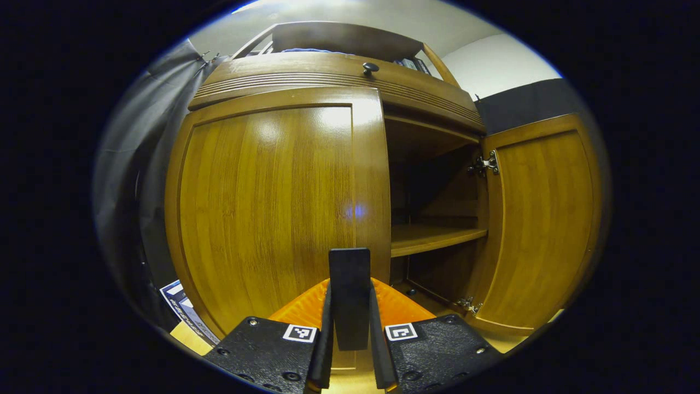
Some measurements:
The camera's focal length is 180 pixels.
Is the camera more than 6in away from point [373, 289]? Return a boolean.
False

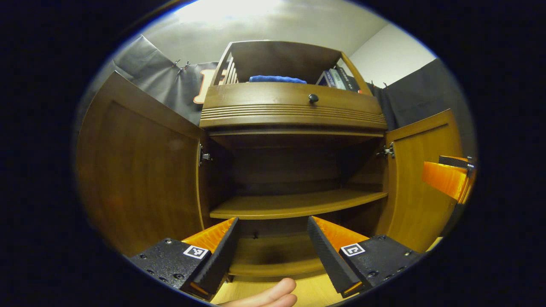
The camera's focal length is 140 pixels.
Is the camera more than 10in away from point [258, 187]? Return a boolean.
True

